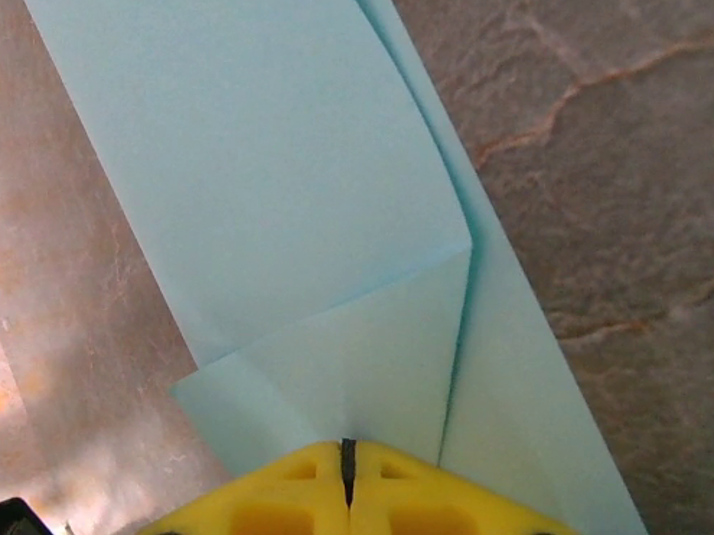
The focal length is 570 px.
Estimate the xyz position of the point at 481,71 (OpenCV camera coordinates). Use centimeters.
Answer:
(1.2, -1.9, 5.5)

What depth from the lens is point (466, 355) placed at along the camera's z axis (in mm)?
69

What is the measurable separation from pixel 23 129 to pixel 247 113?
6.75 inches

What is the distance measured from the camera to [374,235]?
7.4cm

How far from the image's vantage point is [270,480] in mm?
77

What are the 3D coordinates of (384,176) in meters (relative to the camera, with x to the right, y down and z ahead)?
(0.003, -0.011, 0.069)

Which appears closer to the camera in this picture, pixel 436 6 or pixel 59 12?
pixel 436 6

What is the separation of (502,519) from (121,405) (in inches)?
7.69

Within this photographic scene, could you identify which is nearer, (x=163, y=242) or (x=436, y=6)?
(x=436, y=6)

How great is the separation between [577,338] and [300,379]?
0.185ft

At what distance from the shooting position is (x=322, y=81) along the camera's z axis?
0.072 meters

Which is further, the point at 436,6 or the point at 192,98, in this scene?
the point at 192,98

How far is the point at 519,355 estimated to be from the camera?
0.062m

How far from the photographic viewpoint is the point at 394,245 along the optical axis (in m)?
0.071

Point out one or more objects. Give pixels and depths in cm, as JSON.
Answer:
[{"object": "sheet", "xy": [264, 136], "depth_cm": 8.6}]

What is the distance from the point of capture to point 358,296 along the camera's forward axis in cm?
8.0

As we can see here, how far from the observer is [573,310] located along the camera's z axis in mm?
56

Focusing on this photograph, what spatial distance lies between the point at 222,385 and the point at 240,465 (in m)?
0.021
